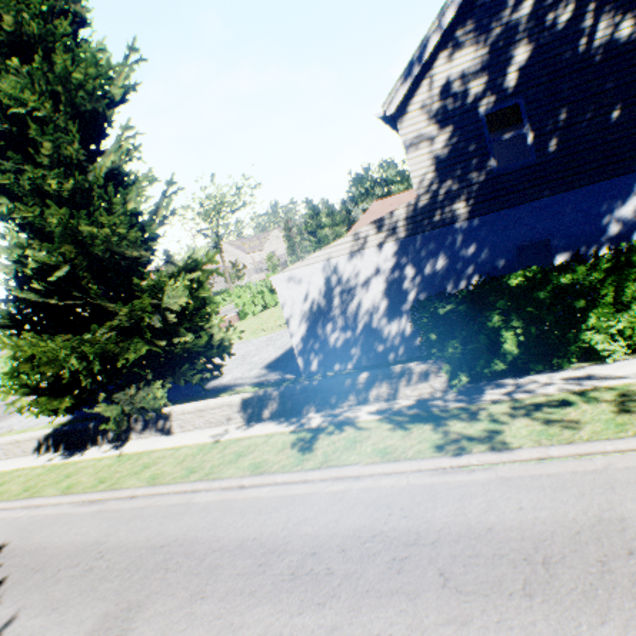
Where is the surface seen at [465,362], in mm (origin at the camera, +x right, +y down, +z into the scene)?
(3212, 961, 9946)

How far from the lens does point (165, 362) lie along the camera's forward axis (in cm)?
1384

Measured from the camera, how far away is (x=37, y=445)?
49.2ft

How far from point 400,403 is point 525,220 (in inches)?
236

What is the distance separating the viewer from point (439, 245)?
12785mm

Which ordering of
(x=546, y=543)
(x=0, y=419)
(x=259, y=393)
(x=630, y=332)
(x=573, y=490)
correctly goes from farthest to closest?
(x=0, y=419)
(x=259, y=393)
(x=630, y=332)
(x=573, y=490)
(x=546, y=543)

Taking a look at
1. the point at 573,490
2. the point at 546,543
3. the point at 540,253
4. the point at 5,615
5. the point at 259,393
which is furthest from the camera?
the point at 540,253

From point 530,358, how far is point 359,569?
5.88 m

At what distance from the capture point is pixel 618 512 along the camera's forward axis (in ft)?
17.3

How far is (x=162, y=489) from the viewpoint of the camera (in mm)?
9458

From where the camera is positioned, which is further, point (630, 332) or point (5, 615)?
point (630, 332)

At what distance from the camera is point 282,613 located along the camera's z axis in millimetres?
5281

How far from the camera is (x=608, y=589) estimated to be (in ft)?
14.3

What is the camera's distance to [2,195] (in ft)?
40.6

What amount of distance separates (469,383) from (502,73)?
7.76 m

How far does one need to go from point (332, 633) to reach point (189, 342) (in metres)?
9.22

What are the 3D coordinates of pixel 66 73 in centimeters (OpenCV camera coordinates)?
(-642, -625, 1166)

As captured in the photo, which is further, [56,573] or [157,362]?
[157,362]

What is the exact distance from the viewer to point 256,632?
202 inches

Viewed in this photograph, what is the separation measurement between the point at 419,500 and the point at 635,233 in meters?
9.13

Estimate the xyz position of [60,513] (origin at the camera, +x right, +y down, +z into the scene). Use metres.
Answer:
(-5.60, 4.26, 10.06)

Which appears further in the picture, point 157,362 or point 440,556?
point 157,362

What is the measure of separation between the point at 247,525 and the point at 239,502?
34.3 inches
